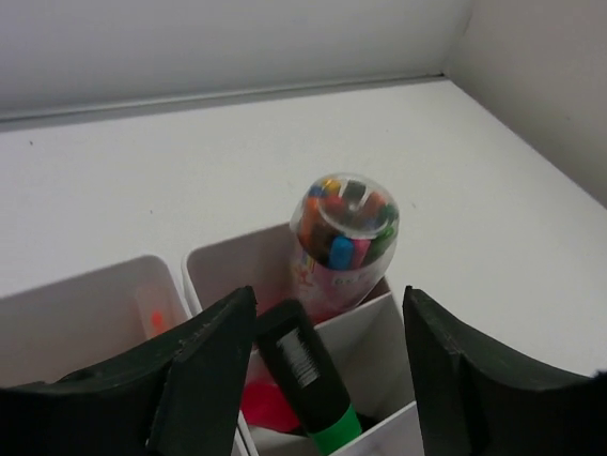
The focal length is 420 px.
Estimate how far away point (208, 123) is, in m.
0.461
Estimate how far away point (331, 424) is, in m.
0.190
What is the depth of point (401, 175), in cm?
49.1
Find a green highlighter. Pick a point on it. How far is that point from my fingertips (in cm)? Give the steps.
Where the fingertips would meet: pixel (327, 300), depth ≈ 14.9 cm
Green highlighter: pixel (312, 392), depth ≈ 18.2 cm
Ahead = object depth − fingertip depth = 18.2 − 14.9 = 3.3 cm
Right of the fingertips ≈ -0.8 cm
Down from the fingertips ≈ 4.4 cm
Distance = √(ahead² + right² + down²) = √(3.3² + (-0.8)² + 4.4²) = 5.6 cm
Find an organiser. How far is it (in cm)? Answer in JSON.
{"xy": [204, 263], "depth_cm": 19.0}
